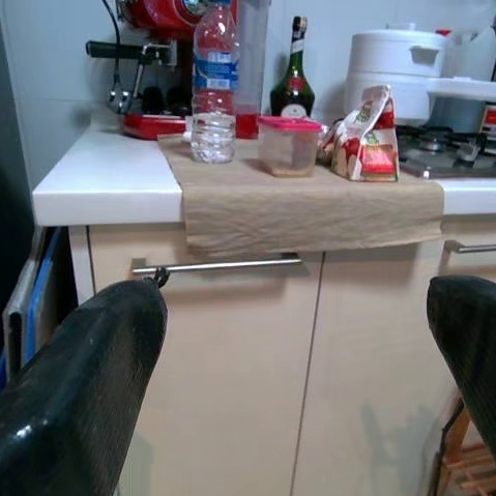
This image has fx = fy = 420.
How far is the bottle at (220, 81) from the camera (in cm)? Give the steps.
Physical size ≈ 5.7 cm
Edge pixels: (192, 80), (236, 82)
Size in pixels = sqrt((236 - 192)^2 + (82 - 80)^2) = 44 px
Distance = focal length * physical size / size in pixels = 420 * 5.7 / 44 = 54.4 cm
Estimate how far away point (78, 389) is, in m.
0.060
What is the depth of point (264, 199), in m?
0.466
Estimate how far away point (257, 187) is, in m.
0.470
